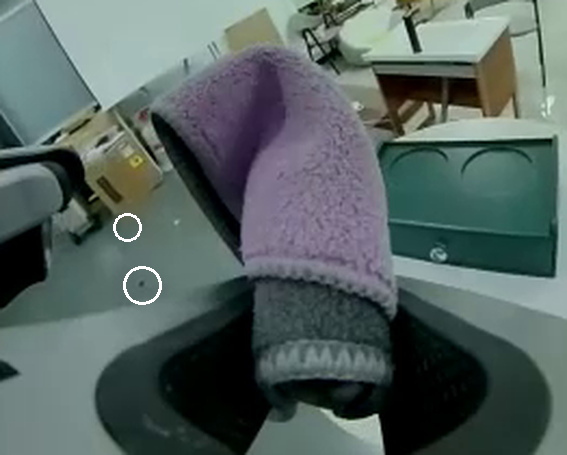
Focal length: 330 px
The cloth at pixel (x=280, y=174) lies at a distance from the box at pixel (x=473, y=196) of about 32 centimetres.
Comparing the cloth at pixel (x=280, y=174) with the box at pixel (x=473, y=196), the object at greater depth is the box.
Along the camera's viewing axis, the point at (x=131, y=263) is 206 centimetres out.
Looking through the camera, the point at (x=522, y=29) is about 144 centimetres away.
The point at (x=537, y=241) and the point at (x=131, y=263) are 216 centimetres apart.
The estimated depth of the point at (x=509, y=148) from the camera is 33 centimetres.
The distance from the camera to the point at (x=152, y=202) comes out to 250 centimetres.
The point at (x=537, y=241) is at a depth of 27 centimetres.
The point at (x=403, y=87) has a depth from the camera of 156 centimetres.
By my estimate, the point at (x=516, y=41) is 208 centimetres from the camera.
